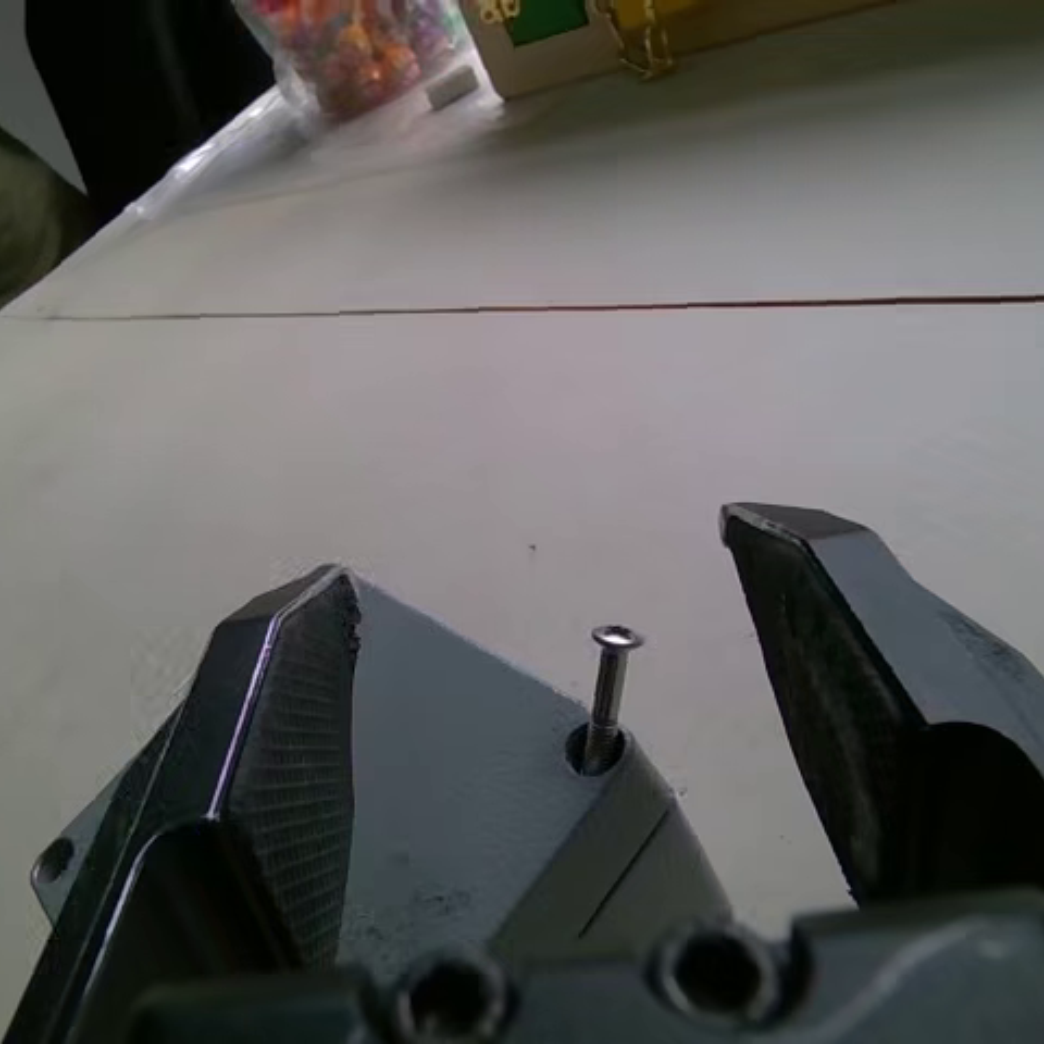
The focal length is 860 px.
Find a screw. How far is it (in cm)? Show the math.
Location: (616, 640)
Opposite edges: (606, 768), (618, 625)
Size in pixels = √((618 - 606)² + (768 - 625)²) = 144 px
Real size ≈ 1.6 cm
Distance from the camera = focal length × real size / size in pixels = 860 × 1.6 / 144 = 9.6 cm
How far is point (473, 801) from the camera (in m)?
0.105
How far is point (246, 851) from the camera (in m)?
0.064
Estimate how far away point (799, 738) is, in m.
0.091
